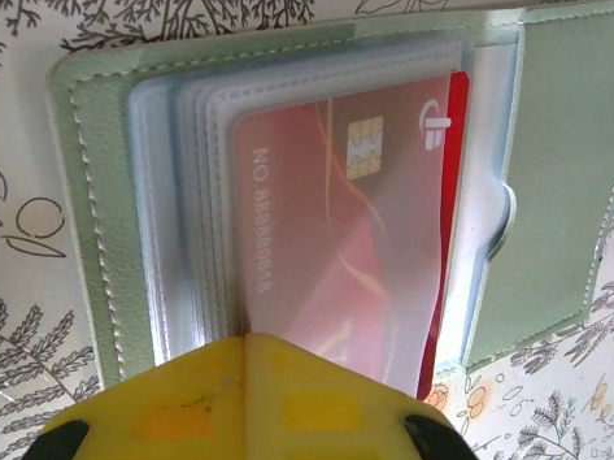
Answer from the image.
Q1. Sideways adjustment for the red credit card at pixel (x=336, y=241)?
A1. 1.7 centimeters right

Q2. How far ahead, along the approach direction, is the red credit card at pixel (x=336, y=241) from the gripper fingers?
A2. 1.2 centimeters

